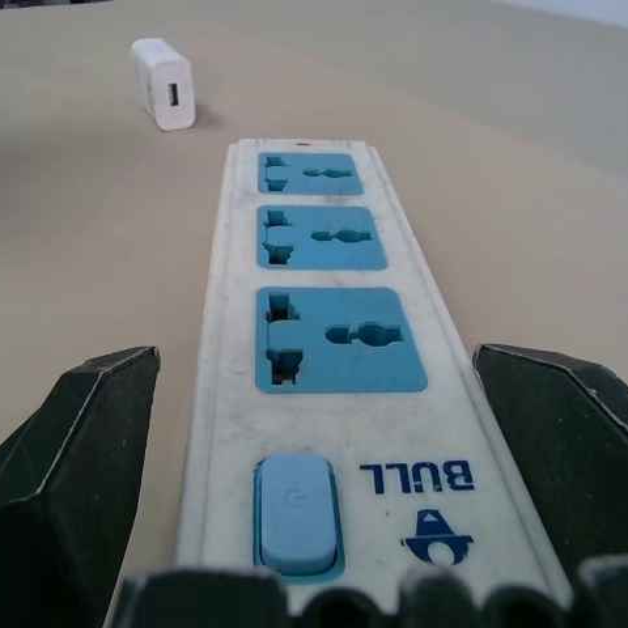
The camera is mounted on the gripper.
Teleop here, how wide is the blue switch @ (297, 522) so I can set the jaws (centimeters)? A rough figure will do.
1 centimeter.

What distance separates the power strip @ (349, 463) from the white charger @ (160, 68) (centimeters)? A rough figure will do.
25 centimeters.

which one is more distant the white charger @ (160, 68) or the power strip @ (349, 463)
The white charger.

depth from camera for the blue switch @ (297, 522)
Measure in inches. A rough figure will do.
3 inches.

